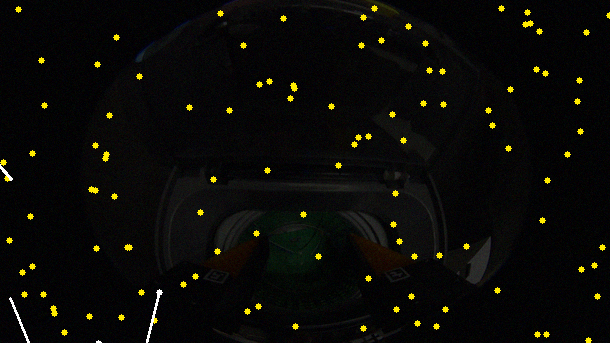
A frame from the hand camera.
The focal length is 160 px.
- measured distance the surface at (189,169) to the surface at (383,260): 26.3 centimeters
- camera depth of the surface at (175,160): 16.6 centimeters
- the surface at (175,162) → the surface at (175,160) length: 0.5 centimeters
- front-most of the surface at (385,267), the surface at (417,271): the surface at (417,271)
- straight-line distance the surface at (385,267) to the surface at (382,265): 0.4 centimeters
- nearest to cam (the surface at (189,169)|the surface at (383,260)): the surface at (383,260)
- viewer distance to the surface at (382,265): 8.7 centimeters
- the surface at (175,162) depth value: 16.9 centimeters
